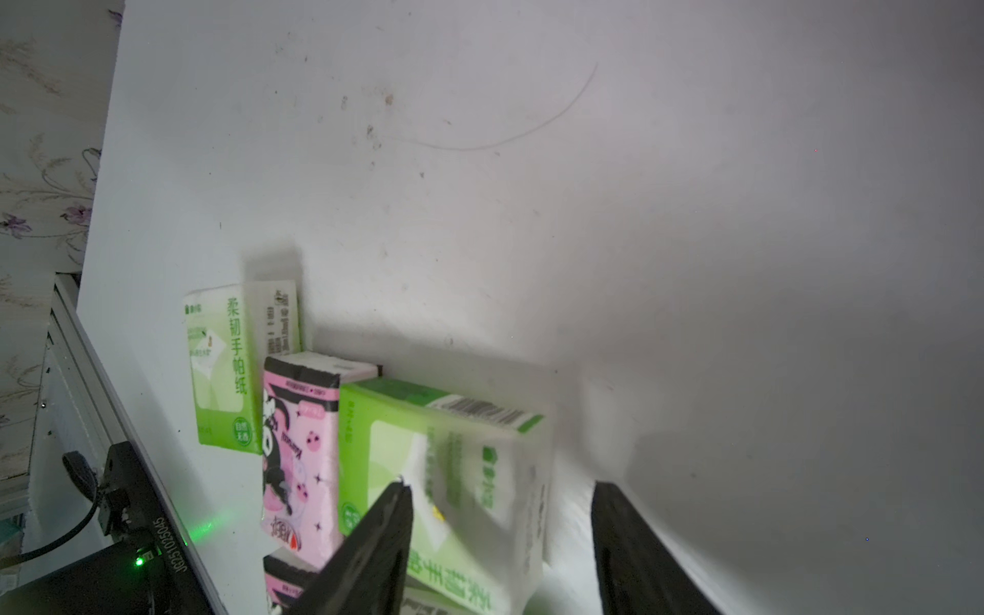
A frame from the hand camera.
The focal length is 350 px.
**Question:** If this photo were flipped top-to-bottom, would the green tissue pack located at column 469, row 451 be to the left or right of the pink pack located at column 305, row 376?
(A) left (B) right
**Answer:** B

**Question:** Cutting a strip off one side of this photo to lose the green tissue pack located at column 469, row 451 but keep the pink pack located at column 305, row 376, which side should I cut, left or right?
(A) left (B) right
**Answer:** B

